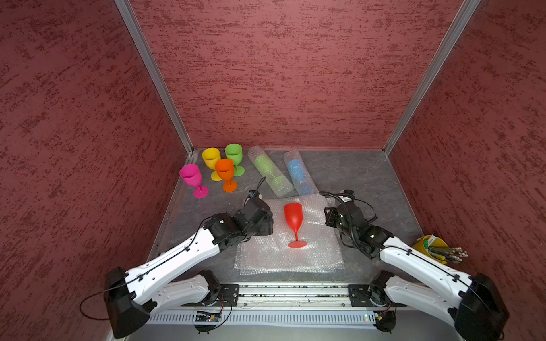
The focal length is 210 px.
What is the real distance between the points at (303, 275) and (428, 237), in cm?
50.3
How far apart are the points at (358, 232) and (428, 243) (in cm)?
38.1
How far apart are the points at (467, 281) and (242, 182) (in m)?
0.897
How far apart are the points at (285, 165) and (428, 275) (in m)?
0.774
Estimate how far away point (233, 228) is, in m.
0.512
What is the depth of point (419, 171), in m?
0.991
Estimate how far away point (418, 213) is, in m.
0.996
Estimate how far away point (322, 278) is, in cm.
79.8
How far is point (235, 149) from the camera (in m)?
1.026
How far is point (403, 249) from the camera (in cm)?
53.0
